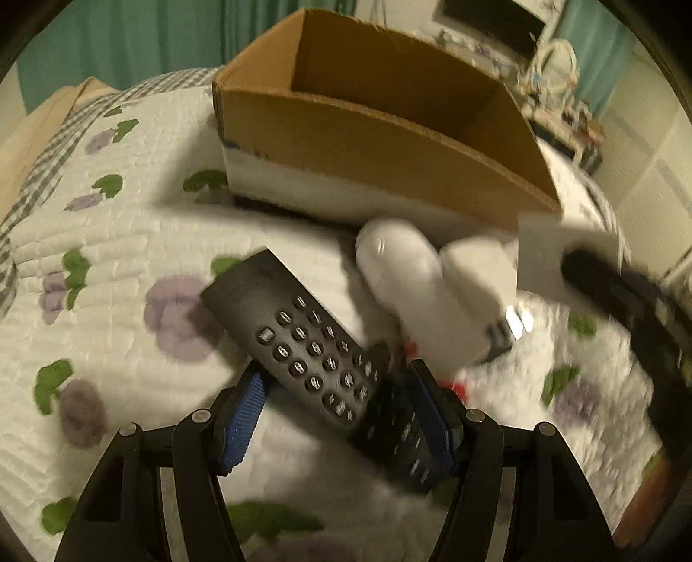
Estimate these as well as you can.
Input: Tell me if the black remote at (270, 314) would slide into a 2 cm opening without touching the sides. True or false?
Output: false
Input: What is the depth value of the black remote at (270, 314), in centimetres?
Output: ~10.4 cm
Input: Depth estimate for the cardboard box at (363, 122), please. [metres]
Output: ~0.095 m
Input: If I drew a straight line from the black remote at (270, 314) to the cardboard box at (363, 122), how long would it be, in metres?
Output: ~0.090 m
